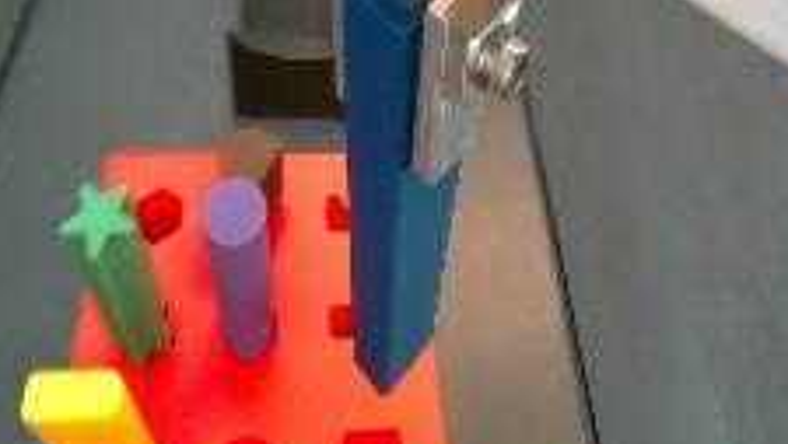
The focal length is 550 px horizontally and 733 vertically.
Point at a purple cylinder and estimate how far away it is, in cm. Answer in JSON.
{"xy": [236, 215], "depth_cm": 27.7}
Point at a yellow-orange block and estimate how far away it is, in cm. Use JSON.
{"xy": [89, 421], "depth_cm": 22.8}
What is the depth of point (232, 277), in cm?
28.8
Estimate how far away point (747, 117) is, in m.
0.41
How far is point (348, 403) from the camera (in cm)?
34.4
